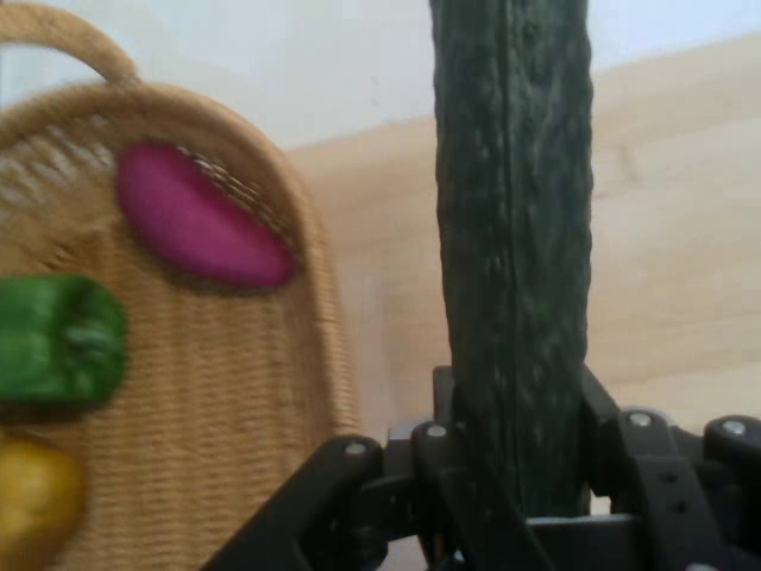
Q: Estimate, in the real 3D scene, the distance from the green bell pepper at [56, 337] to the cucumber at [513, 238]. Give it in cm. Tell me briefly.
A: Just about 27.2 cm.
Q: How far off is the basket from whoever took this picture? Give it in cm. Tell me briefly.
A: It's about 37.5 cm away.
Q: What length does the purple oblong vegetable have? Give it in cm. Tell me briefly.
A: Maybe 10.6 cm.
